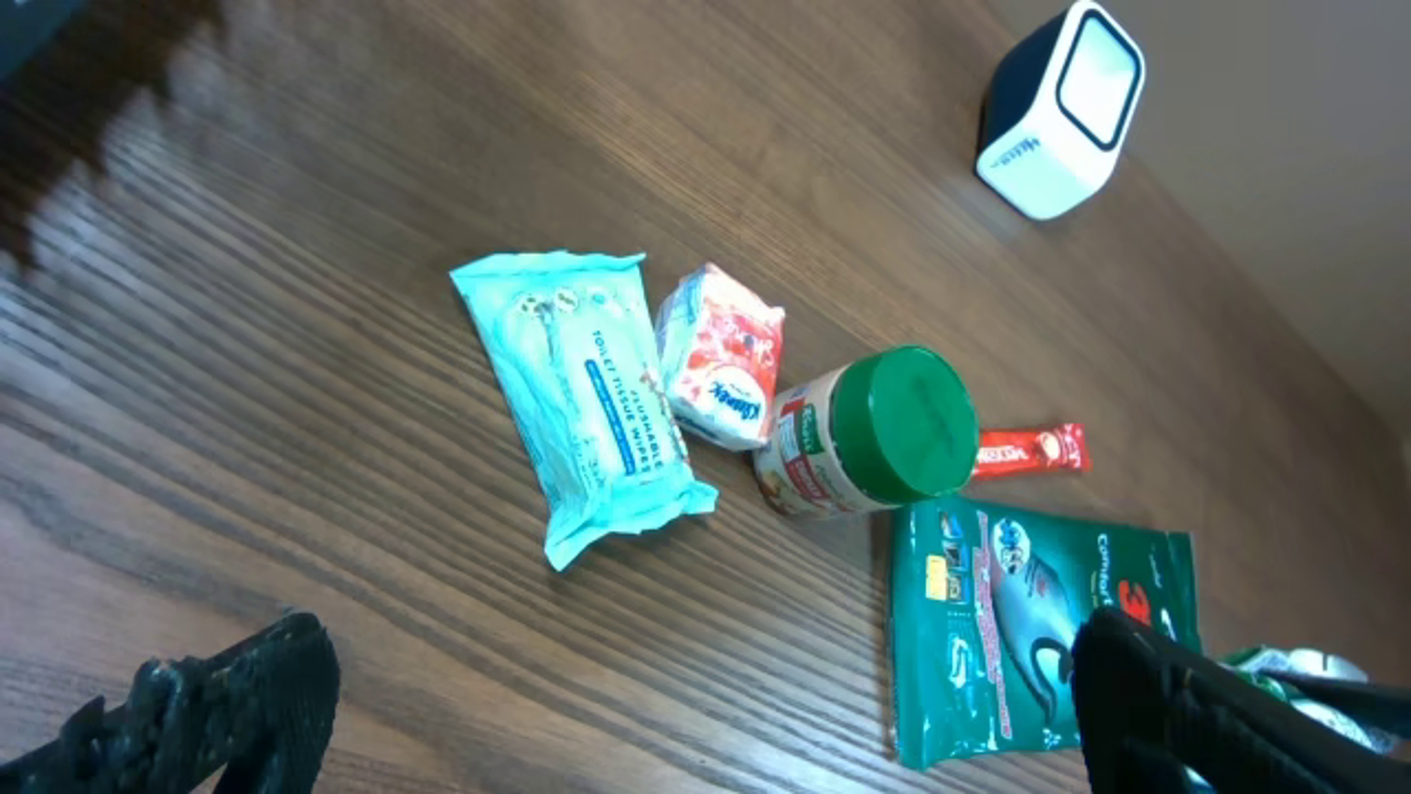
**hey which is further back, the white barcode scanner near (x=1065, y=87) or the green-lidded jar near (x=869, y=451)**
the white barcode scanner

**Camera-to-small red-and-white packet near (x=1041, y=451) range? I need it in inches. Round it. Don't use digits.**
eighteen inches

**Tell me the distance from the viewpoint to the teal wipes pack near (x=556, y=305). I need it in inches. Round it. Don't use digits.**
eleven inches

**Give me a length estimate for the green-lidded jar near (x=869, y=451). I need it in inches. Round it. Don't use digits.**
four inches

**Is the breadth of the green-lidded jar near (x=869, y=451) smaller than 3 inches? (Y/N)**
Y

